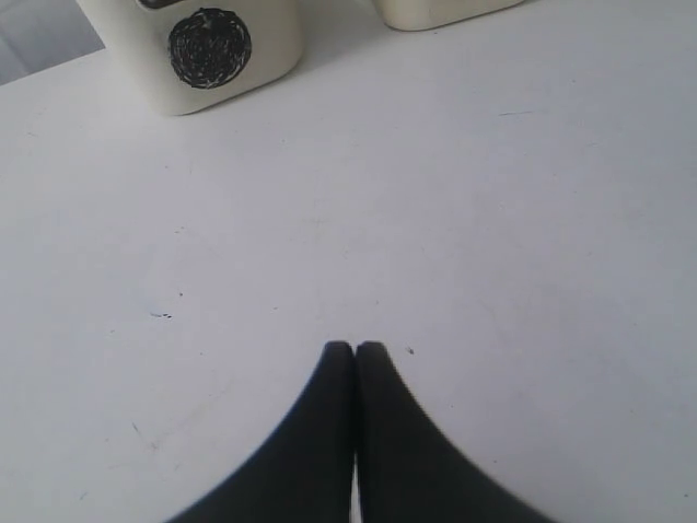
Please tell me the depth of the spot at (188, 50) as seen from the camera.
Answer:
approx. 42.8 centimeters
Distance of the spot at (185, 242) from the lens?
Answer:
approx. 36.1 centimeters
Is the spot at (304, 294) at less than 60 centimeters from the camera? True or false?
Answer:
true
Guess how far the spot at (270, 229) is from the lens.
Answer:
approx. 35.2 centimeters
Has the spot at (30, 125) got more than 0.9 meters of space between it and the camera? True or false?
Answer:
false
